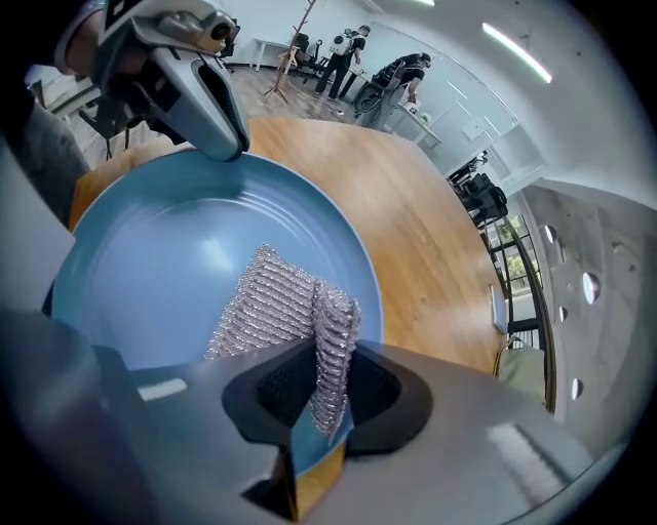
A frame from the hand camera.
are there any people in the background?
yes, over by the far wall
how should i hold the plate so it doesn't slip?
grip it firmly by the rim
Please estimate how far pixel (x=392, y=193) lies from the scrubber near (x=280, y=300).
26.0 cm
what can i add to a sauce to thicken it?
a cornstarch slurry
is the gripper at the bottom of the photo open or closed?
it's closed around a silvery, ribbed cloth.
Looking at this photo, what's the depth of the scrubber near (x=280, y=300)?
Maybe 11.5 cm.
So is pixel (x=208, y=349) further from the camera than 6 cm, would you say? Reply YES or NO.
YES.
